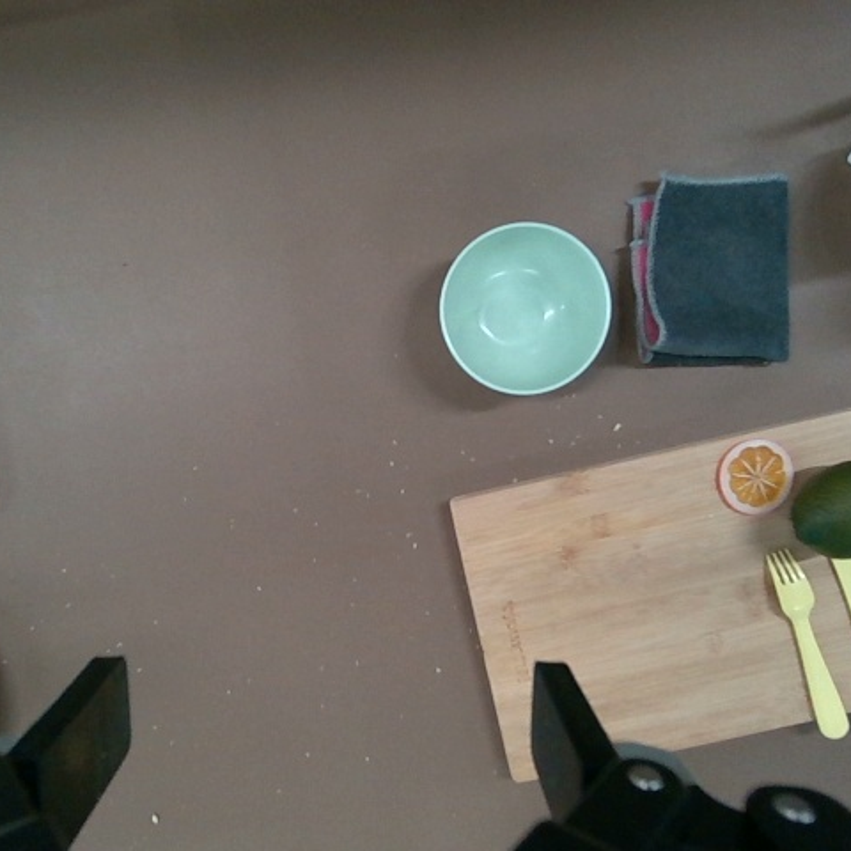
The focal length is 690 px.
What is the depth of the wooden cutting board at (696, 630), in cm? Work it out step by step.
True size ~ 23.7 cm
Opposite edges: (659, 454), (719, 740)
Apparent size = sqrt((719 - 659)**2 + (740 - 454)**2) = 292 px
Depth = focal length * true size / apparent size = 690 * 23.7 / 292 = 56.0 cm
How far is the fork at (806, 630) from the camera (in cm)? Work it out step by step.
True size ~ 15.7 cm
Opposite edges: (780, 550), (840, 735)
Apparent size = sqrt((840 - 780)**2 + (735 - 550)**2) = 194 px
Depth = focal length * true size / apparent size = 690 * 15.7 / 194 = 55.8 cm
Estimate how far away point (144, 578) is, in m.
0.56
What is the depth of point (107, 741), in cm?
13.8
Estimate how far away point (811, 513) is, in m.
0.49
